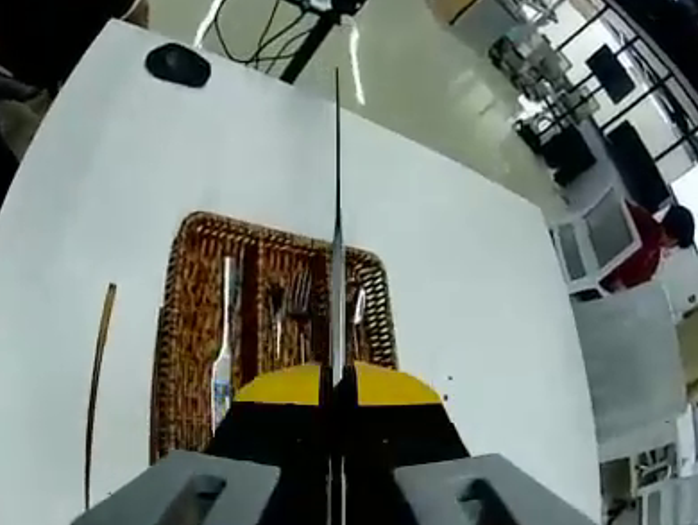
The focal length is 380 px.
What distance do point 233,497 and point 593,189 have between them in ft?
15.523

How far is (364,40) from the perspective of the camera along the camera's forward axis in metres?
2.746

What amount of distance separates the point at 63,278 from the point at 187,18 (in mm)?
1971

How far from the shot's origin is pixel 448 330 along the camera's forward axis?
588 millimetres

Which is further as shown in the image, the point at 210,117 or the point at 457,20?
the point at 457,20

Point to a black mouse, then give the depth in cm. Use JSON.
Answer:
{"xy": [174, 65], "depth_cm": 43.3}

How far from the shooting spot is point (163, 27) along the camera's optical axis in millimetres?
1494

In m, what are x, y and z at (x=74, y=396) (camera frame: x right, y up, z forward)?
(-0.243, -0.136, 0.262)

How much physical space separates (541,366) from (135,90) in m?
0.896

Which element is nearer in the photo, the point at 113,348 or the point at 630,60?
the point at 113,348

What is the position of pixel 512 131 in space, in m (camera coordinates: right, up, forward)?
(1.932, 1.451, 3.912)

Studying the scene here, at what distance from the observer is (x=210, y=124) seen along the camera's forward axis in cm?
46.7

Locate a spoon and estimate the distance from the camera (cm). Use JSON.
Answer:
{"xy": [226, 337], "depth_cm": 37.5}

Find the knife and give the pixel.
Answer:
(337, 226)

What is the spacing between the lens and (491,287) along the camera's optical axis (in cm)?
71.5

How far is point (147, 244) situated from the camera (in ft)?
1.185

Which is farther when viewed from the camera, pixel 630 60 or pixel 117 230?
pixel 630 60

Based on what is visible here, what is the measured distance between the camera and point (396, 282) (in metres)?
0.563

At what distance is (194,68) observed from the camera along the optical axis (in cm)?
45.8

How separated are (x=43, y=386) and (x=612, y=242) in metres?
2.201

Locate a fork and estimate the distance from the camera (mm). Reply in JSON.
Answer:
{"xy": [297, 298], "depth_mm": 444}
